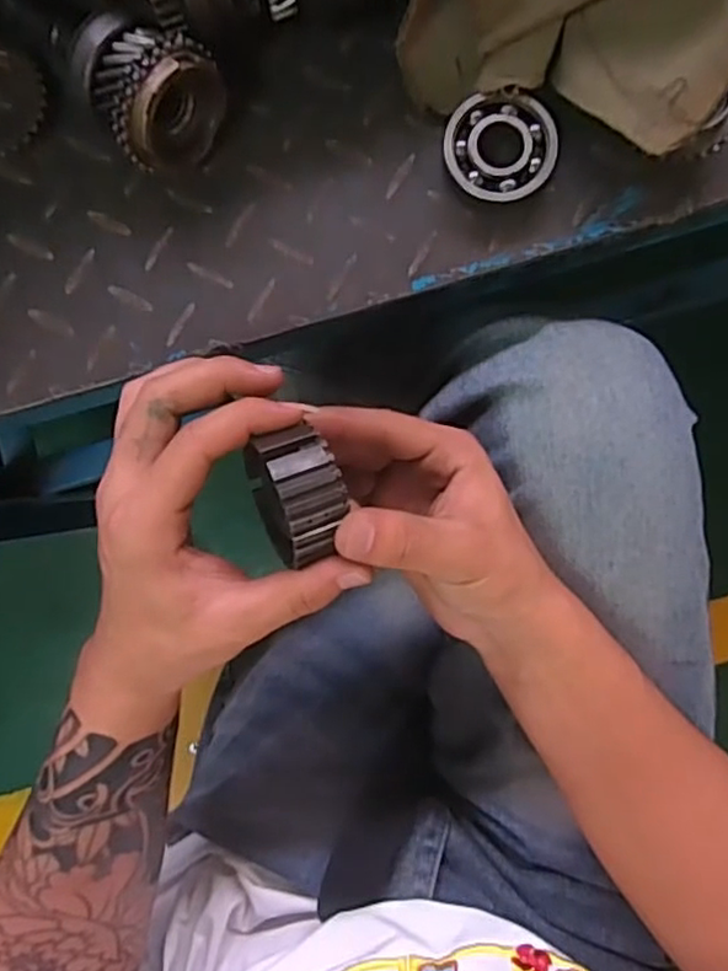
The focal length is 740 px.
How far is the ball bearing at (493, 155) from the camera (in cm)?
34.3
